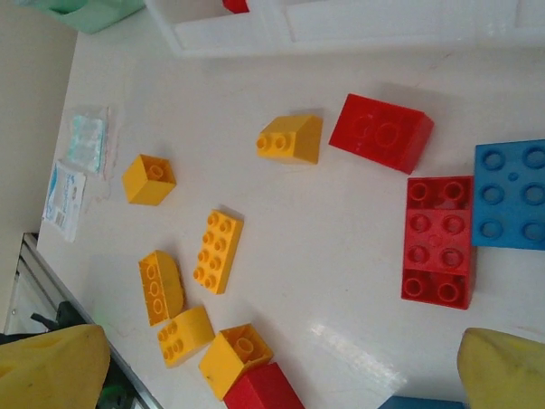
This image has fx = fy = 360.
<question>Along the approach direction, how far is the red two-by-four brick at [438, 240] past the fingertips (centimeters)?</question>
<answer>Roughly 8.2 centimeters.</answer>
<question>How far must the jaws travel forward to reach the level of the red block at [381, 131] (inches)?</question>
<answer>Roughly 5.0 inches.</answer>
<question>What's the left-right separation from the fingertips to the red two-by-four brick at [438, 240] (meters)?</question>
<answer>0.076 meters to the right.</answer>
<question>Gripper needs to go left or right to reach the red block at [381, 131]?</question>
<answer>Right.</answer>
